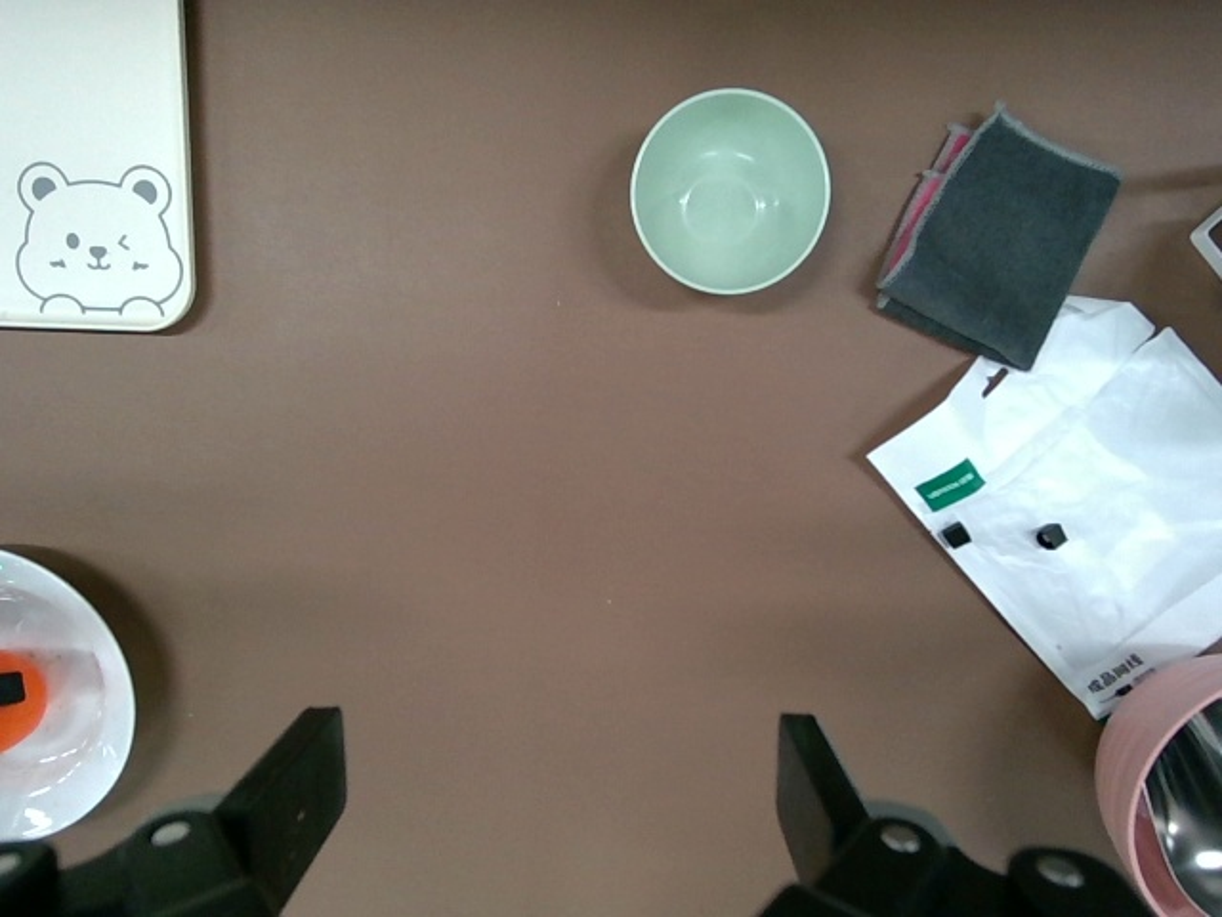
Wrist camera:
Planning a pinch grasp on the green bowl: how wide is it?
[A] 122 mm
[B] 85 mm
A
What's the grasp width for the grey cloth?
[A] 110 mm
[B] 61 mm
A
